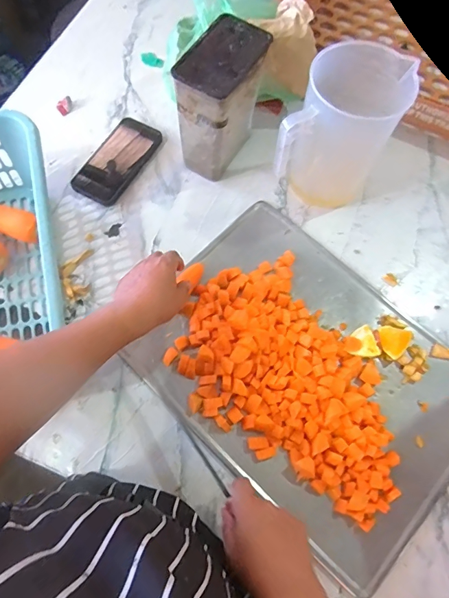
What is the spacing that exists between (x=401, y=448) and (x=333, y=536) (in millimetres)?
141

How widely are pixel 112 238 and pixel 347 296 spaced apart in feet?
1.234

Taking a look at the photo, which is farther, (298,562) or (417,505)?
(417,505)

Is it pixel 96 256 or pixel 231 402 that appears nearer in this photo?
pixel 231 402

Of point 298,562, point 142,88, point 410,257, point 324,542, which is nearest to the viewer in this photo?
point 298,562

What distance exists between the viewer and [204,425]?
0.522 meters

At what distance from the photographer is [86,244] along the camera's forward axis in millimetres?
622

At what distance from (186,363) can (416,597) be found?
1.263 feet

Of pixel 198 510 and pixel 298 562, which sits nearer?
pixel 298 562

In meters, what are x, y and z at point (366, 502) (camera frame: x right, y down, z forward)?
(0.172, 0.245, 0.480)

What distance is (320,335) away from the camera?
0.561 meters

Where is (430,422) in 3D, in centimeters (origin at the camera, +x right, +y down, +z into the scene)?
(27.9, 16.8, 54.2)

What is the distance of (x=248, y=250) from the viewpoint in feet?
2.021

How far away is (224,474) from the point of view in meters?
0.505

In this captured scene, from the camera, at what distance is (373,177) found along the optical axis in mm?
686

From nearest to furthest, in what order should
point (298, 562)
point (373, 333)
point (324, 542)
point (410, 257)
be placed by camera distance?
point (298, 562), point (324, 542), point (373, 333), point (410, 257)

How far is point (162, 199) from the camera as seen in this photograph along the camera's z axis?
0.658m

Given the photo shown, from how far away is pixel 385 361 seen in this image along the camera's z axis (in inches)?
22.20

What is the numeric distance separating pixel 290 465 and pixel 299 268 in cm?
28.2

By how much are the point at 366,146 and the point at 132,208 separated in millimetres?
365

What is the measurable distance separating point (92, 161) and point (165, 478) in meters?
0.513

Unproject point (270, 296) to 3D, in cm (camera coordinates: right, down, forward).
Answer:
(6.7, -0.4, 58.4)

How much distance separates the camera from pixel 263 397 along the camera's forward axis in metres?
0.523
